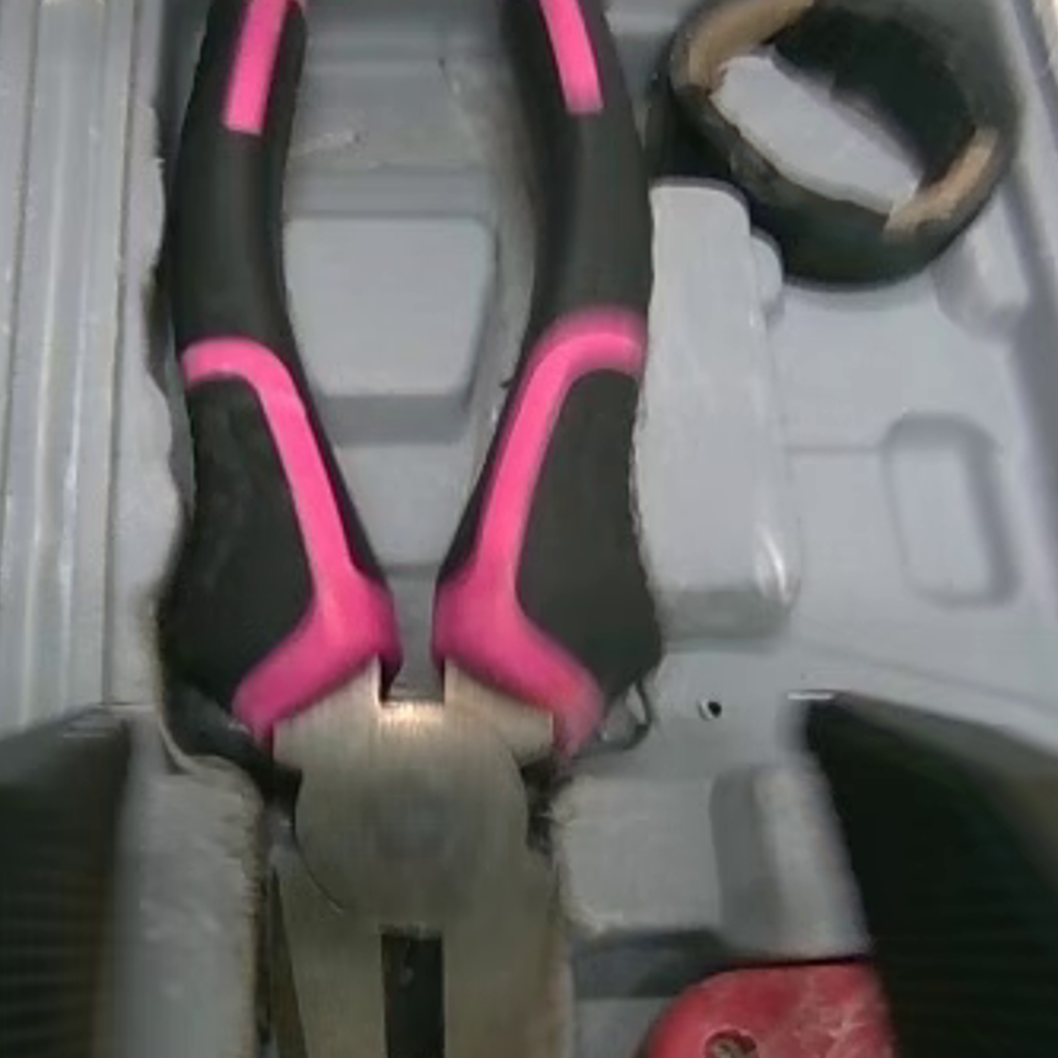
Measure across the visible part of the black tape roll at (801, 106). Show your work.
Physical size ~ 4.3 cm
Edge pixels: (681, 26), (969, 218)
Size in pixels = sqrt((969 - 681)**2 + (218 - 26)**2) = 346 px
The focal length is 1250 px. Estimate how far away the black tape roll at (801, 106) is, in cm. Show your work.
Distance = focal length * physical size / size in pixels = 1250 * 4.3 / 346 = 15.5 cm
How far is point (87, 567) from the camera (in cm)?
12.3
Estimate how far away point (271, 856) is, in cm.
11.6
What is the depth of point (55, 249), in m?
0.14
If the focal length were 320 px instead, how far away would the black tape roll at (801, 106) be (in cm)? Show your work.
Distance = focal length * physical size / size in pixels = 320 * 4.3 / 346 = 4.0 cm
